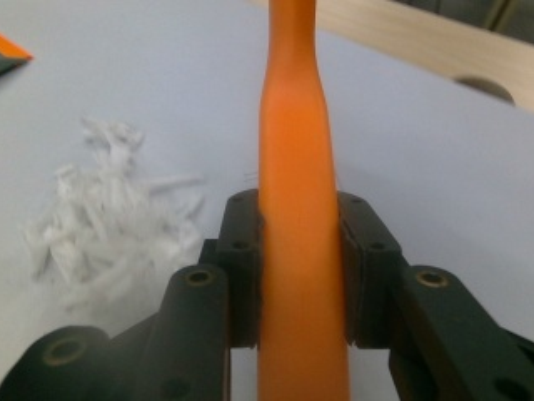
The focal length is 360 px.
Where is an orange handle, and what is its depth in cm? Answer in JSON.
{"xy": [301, 346], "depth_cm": 7.6}
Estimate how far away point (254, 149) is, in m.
0.228
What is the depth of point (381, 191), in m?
0.207
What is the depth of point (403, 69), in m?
0.261
